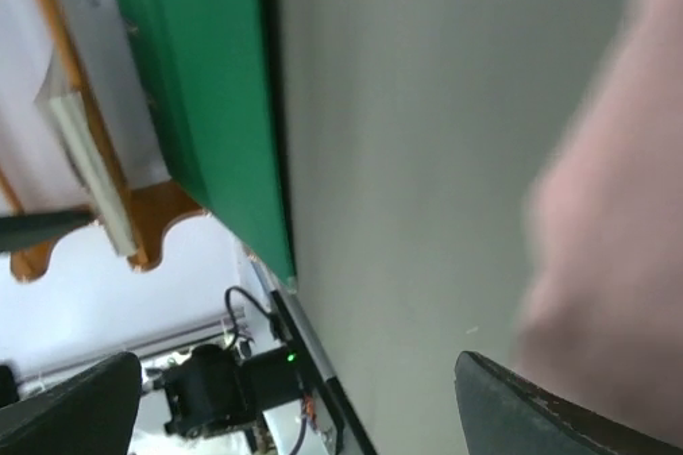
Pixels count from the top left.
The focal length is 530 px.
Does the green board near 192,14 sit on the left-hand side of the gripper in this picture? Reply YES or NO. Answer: YES
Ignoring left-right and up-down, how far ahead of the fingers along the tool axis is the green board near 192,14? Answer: ~0.353 metres
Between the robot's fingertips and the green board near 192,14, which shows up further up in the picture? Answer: the green board near 192,14
